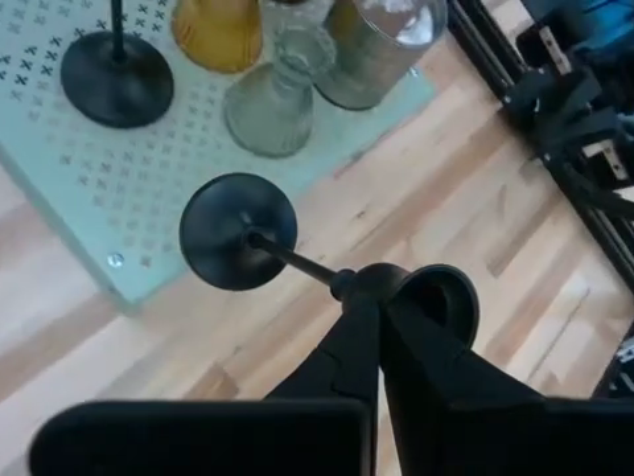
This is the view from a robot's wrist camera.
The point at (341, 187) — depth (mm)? 523 millimeters
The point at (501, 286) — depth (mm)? 581 millimeters
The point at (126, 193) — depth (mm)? 287 millimeters
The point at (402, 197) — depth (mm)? 551 millimeters
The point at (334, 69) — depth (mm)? 329 millimeters
